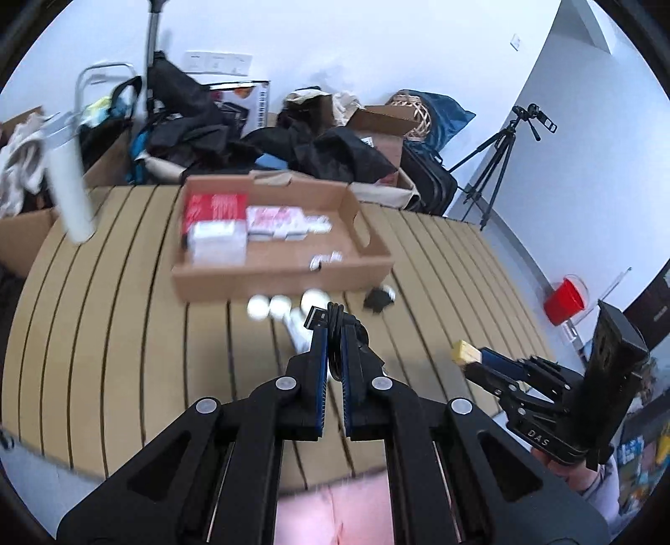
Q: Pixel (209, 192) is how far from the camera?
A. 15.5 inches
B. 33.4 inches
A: A. 15.5 inches
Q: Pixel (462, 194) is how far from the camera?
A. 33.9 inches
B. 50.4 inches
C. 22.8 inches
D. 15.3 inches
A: B. 50.4 inches
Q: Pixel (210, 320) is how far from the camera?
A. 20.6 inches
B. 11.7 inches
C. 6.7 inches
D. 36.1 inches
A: B. 11.7 inches
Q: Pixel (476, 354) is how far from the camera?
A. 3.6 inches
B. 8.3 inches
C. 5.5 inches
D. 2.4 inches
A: B. 8.3 inches
